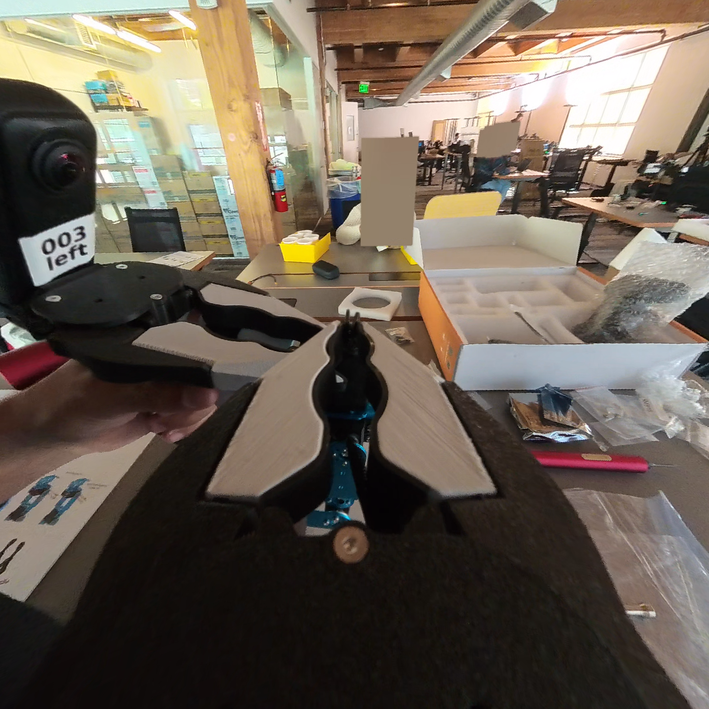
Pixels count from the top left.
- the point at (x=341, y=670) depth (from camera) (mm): 39
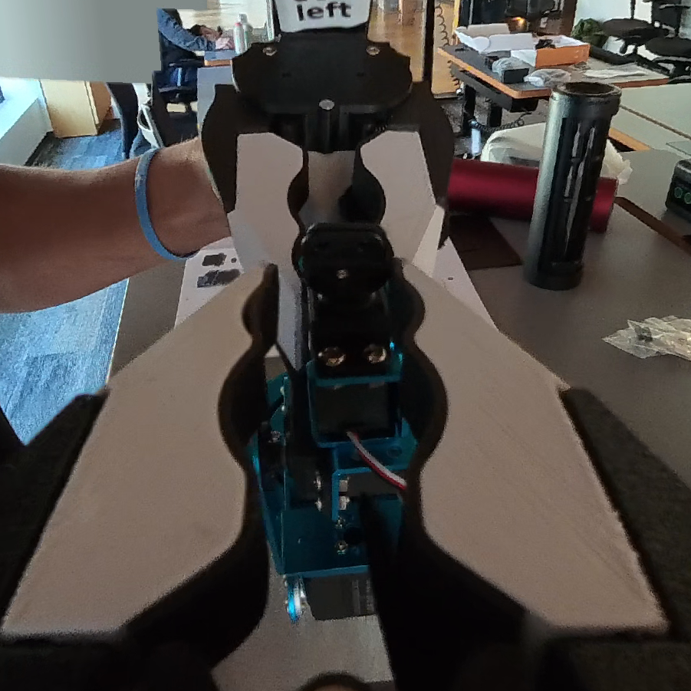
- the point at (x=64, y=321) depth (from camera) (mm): 2590
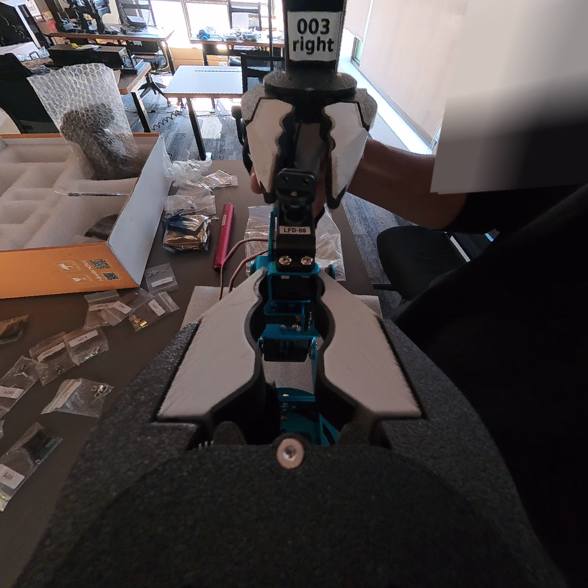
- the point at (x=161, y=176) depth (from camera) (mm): 488
